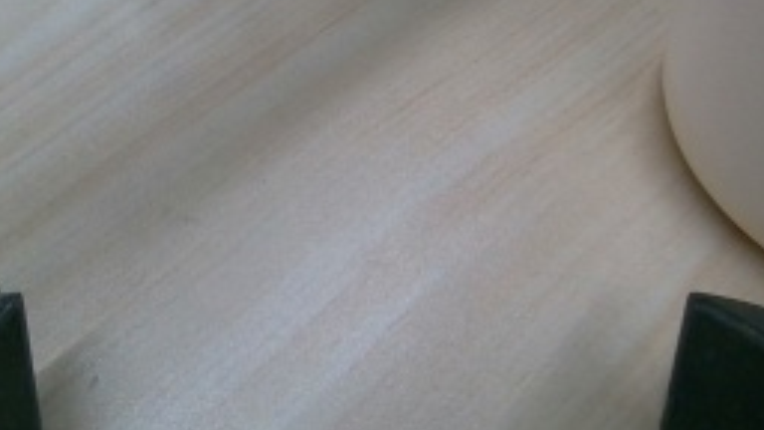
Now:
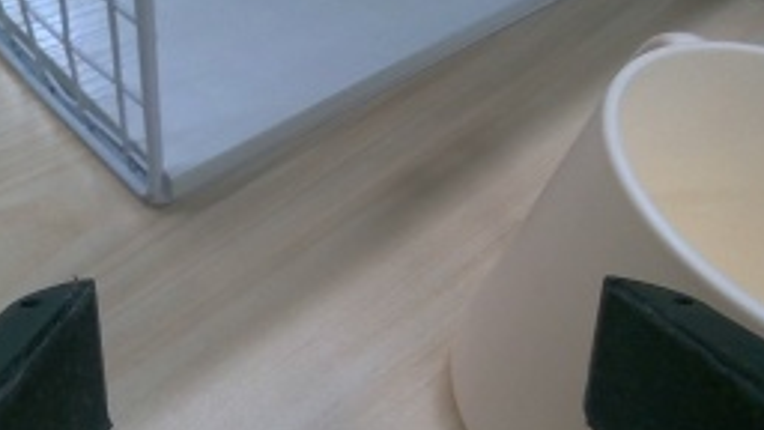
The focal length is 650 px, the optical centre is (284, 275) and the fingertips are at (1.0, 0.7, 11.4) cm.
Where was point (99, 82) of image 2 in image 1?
out of view
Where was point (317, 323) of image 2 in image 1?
[448, 57]
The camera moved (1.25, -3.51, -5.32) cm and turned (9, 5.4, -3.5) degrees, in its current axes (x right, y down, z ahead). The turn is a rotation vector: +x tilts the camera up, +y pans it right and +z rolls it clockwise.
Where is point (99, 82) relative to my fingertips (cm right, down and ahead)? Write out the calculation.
In image 1: out of view, so can't triangulate
Depth: about 22.1 cm
Right of the camera = (x - centre x) * depth / focal length = (99 - 284) * 22.1 / 650 = -6.3 cm
Down from the camera = (y - centre y) * depth / focal length = (82 - 275) * 22.1 / 650 = -6.6 cm
Offset = (right, down, depth) - fingertips = (-6.3, -6.6, 22.1) - (1.0, 0.7, 11.4) = (-7.3, -7.3, 10.7) cm
Between the fingers? no
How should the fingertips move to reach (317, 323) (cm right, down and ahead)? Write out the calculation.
In image 1: (448, 57)
Lens distortion: small
Corrected for the turn = (448, 57) rotated by (-9, -5.4, 3.5) degrees = (388, 177)
Disparity in y = 177 - 323 = -146 px
Pixels from centre = 177 - 275 = -98 px
Depth = (focal length * move down - pixels from centre * move ahead) / disparity = (650 * (-3.51) - (-98) * (-5.32)) / (-146) = (-2281.5 - 521.36) / (-146) = -2802.86 / (-146) = 19.2 cm
Right of the camera = (x - centre x) * depth / focal length = (317 - 284) * 19.2 / 650 = 1.0 cm
Down from the camera = (y - centre y) * depth / focal length = (323 - 275) * 19.2 / 650 = 1.4 cm
Offset = (right, down, depth) - fingertips = (1.0, 1.4, 19.2) - (1.0, 0.7, 11.4) = (0.0, 0.7, 7.8) cm
Between the fingers? no
